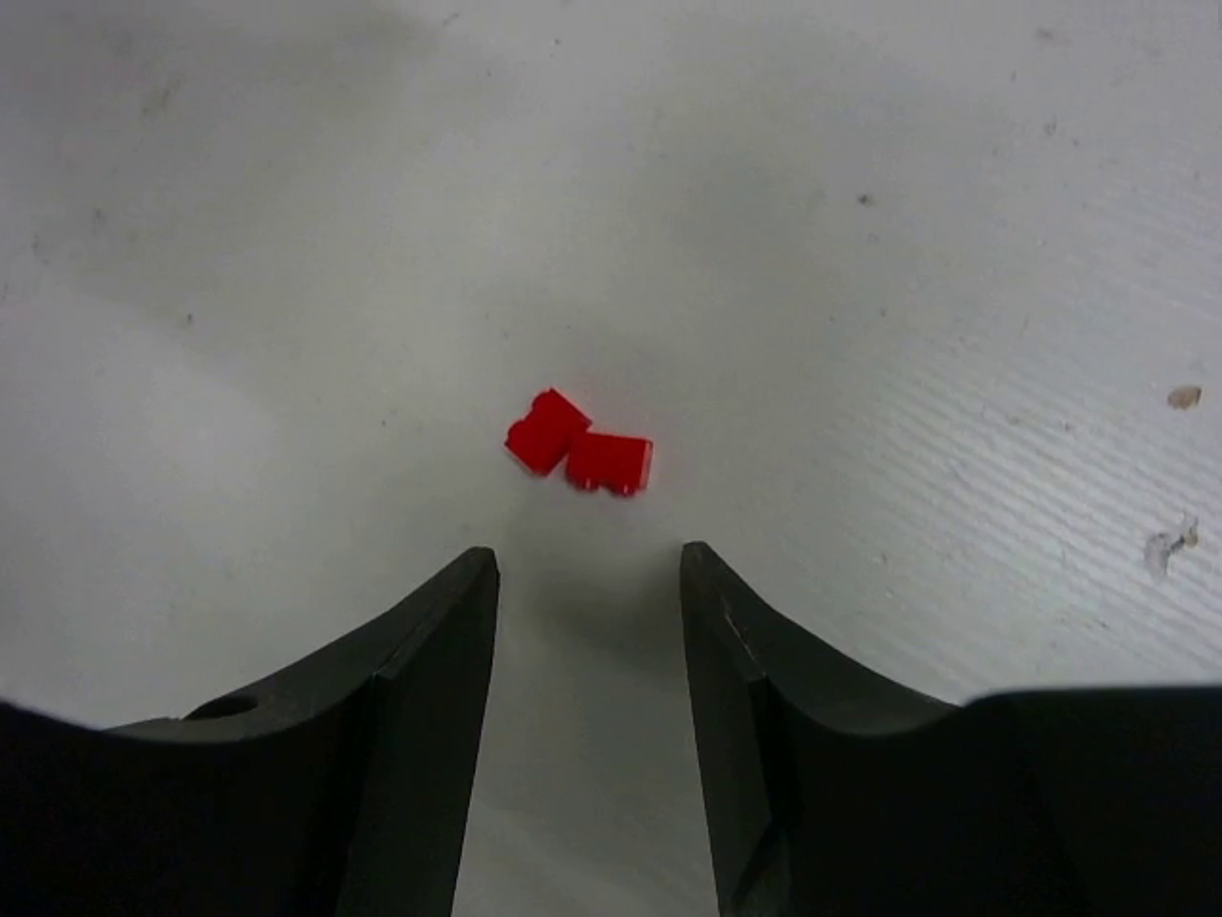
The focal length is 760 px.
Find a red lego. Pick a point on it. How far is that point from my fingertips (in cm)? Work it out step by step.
Where the fingertips would meet: at (588, 561), depth ≈ 14.9 cm
Red lego: at (541, 438), depth ≈ 16.0 cm
Ahead = object depth - fingertip depth = 16.0 - 14.9 = 1.1 cm
Right of the fingertips ≈ -1.0 cm
Down from the fingertips ≈ -2.5 cm
Total distance = √(ahead² + right² + down²) = √(1.1² + (-1.0)² + (-2.5)²) = 2.9 cm
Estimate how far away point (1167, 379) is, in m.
0.138
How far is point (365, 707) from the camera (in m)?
0.076
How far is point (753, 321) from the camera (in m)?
0.157
